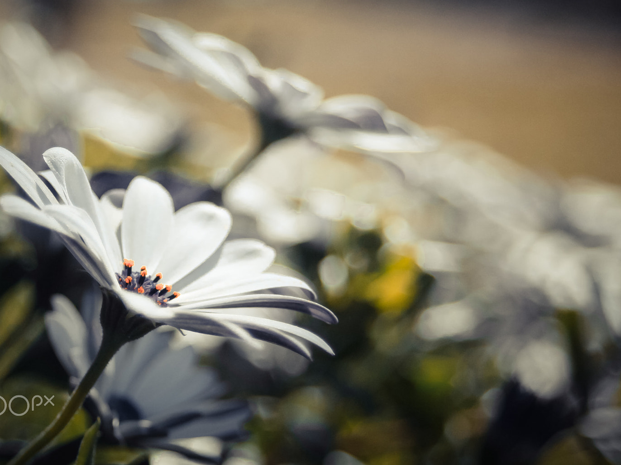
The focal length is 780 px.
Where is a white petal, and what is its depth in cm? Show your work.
Pixel: (268, 302)
Edges: (184, 303), (336, 317)
Span in pixels = √((336 - 184)² + (317 - 303)²) = 153 px
True span ≈ 2.3 cm
Distance = focal length · true span / span in pixels = 780 · 2.3 / 153 = 11.7 cm
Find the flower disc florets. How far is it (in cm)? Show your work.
Pixel: (145, 284)
Edges: (116, 273), (174, 298)
Span in pixels = √((174 - 116)² + (298 - 273)²) = 63 px
True span ≈ 1.1 cm
Distance = focal length · true span / span in pixels = 780 · 1.1 / 63 = 13.6 cm
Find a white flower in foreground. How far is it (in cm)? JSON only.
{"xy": [162, 252], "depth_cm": 13.8}
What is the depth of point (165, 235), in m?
0.14
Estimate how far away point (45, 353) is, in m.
0.17
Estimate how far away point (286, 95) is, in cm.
18.7
